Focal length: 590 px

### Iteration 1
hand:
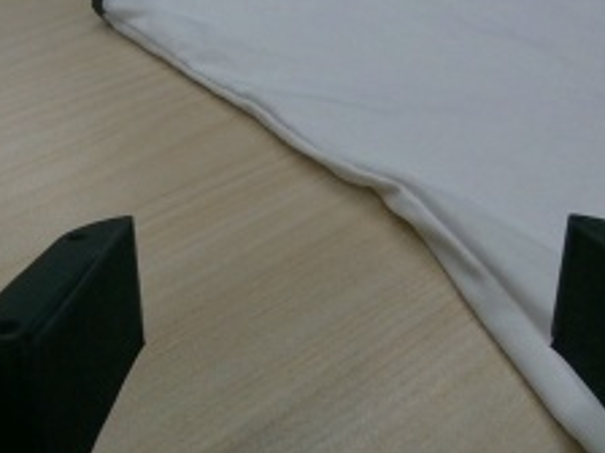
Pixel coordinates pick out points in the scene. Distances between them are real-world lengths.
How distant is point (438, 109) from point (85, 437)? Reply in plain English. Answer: Somewhere around 16.4 centimetres.
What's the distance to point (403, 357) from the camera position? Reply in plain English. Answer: Roughly 14.0 centimetres.
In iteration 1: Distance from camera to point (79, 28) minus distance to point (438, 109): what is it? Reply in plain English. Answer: By about 5.6 centimetres.

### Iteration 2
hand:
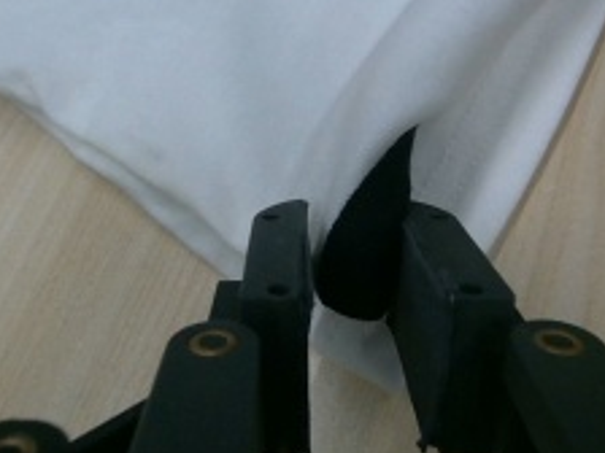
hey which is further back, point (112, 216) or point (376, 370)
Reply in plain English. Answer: My answer is point (112, 216).
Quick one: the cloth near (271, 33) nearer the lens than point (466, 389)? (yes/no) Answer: No
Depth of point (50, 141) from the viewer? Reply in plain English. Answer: I'd estimate 16.1 centimetres.
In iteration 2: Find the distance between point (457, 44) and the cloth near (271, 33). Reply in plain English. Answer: Close to 5.5 centimetres.
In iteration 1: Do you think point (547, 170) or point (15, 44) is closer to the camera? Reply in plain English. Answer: Point (547, 170), by the look of it.

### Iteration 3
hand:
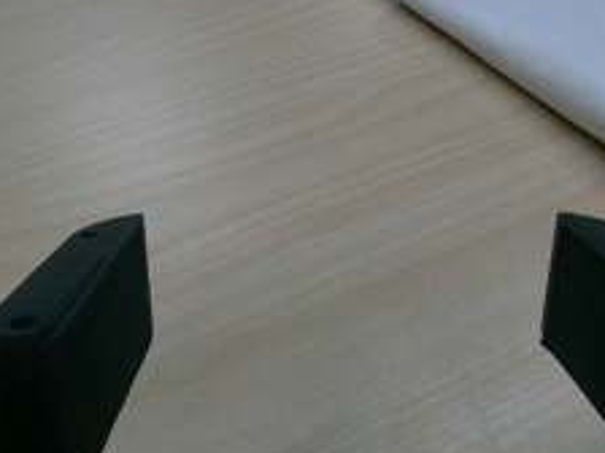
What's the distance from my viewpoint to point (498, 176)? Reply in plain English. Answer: Roughly 18.6 centimetres from the viewpoint.
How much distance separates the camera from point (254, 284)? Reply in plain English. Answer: Close to 16.2 centimetres.
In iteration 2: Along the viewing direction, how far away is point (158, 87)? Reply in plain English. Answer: Approximately 15.3 centimetres.
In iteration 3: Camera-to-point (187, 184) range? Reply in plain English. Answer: It's 19.3 centimetres away.
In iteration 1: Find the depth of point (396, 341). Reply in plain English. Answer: I'd estimate 14.4 centimetres.
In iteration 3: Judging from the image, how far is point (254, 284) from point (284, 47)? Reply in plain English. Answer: Looks like 13.1 centimetres.
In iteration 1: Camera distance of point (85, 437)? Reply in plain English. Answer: It's about 7.9 centimetres away.
